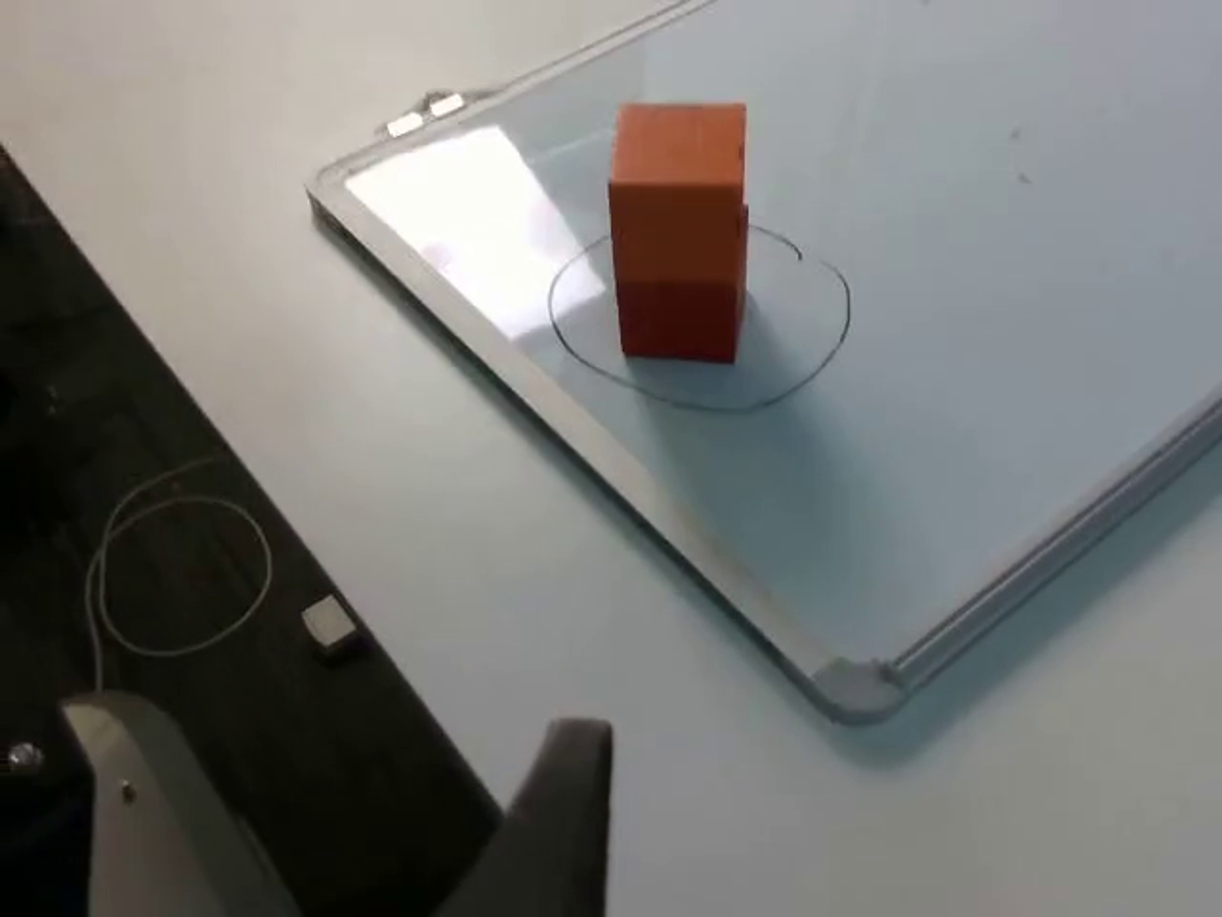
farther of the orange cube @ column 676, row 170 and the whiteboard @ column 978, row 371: The whiteboard.
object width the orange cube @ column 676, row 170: 5.1 centimeters.
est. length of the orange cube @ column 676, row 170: 10.4 centimeters.
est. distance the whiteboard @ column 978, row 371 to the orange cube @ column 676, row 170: 16.5 centimeters.
